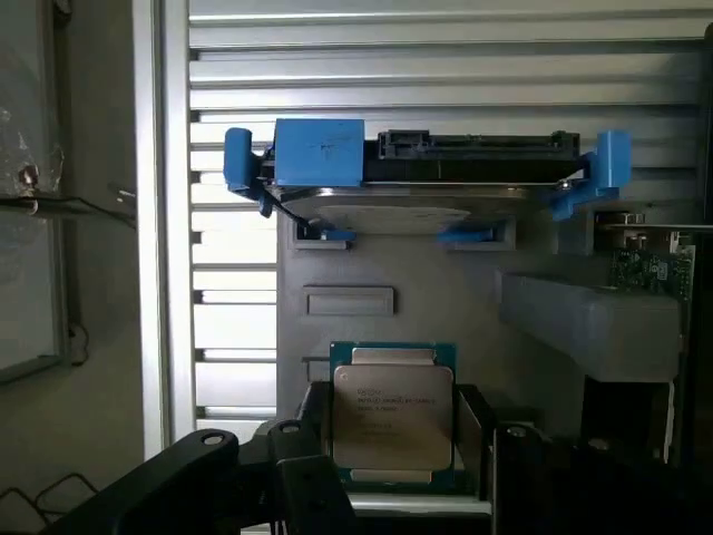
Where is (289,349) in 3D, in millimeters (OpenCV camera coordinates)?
(-43, 50, 286)

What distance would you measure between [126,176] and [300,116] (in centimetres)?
98.1

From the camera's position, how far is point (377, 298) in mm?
272

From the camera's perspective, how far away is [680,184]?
279 millimetres

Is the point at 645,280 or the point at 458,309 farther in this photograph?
the point at 458,309

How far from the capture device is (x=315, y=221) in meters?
0.214

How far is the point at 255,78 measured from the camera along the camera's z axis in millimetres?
287

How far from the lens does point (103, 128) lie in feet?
3.584

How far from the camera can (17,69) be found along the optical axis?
971mm

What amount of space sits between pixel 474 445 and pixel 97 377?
4.183ft

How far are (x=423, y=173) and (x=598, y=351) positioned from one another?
84 mm

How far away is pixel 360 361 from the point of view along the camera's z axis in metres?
0.145

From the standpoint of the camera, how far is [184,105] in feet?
0.946

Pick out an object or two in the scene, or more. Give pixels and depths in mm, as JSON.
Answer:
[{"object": "silver hard drive", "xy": [423, 180], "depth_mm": 132}, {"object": "grey moulded parts holder", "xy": [446, 322], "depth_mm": 280}, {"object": "white slatted table", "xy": [233, 322], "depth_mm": 295}]

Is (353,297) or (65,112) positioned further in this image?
(65,112)

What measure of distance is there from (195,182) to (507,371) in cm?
24.0

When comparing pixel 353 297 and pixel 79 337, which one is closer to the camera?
pixel 353 297

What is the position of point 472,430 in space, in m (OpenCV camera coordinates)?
(0.032, 0.043, 0.120)
